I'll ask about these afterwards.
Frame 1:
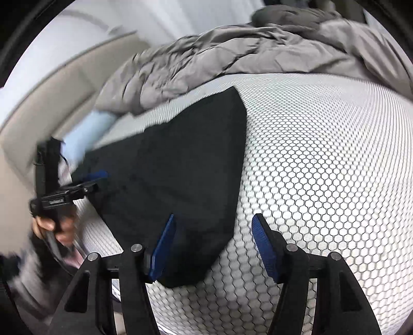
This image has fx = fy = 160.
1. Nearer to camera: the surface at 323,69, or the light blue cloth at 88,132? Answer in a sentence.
From the camera's viewpoint, the closer of the surface at 323,69 and the light blue cloth at 88,132 is the surface at 323,69.
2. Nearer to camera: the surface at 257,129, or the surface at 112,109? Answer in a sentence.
In the comparison between the surface at 257,129 and the surface at 112,109, the closer to the camera is the surface at 257,129.
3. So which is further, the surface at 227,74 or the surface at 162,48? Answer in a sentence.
Comparing the surface at 162,48 and the surface at 227,74, the more distant object is the surface at 162,48.
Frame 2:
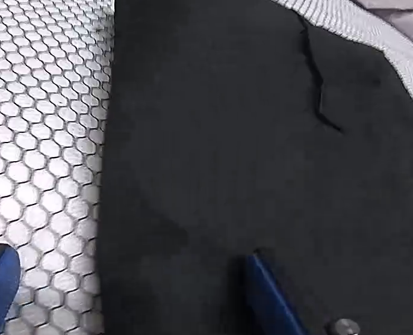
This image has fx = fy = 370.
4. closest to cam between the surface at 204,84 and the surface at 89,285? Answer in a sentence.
The nearer to the camera, of the surface at 204,84 and the surface at 89,285, is the surface at 89,285.
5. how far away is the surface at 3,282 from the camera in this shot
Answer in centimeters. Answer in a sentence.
The estimated depth of the surface at 3,282 from the camera is 9.1 centimeters.
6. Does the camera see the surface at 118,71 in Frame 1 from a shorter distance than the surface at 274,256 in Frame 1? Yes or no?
No.
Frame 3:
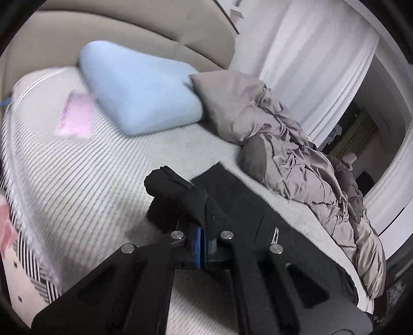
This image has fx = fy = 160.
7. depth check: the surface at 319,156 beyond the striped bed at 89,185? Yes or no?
Yes.
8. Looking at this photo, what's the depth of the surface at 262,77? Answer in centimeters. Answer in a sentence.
From the look of it, the surface at 262,77 is 156.2 centimeters from the camera.
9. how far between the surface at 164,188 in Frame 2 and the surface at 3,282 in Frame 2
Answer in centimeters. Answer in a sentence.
The straight-line distance between the surface at 164,188 in Frame 2 and the surface at 3,282 in Frame 2 is 6.7 centimeters.
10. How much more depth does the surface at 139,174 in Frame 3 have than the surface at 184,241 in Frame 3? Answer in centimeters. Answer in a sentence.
The surface at 139,174 in Frame 3 is farther from the camera than the surface at 184,241 in Frame 3 by 21.4 centimeters.
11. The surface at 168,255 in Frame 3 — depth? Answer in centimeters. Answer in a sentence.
In camera coordinates, the surface at 168,255 in Frame 3 has a depth of 6.3 centimeters.
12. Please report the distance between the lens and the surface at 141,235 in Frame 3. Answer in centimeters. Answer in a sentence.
The camera sees the surface at 141,235 in Frame 3 at a depth of 20.6 centimeters.
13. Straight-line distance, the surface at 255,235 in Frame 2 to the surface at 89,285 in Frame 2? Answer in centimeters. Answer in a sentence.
The surface at 255,235 in Frame 2 and the surface at 89,285 in Frame 2 sit about 6.4 centimeters from each other.
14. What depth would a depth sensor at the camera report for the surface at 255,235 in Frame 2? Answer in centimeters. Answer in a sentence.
The surface at 255,235 in Frame 2 lies at roughly 13.7 centimeters from the camera.
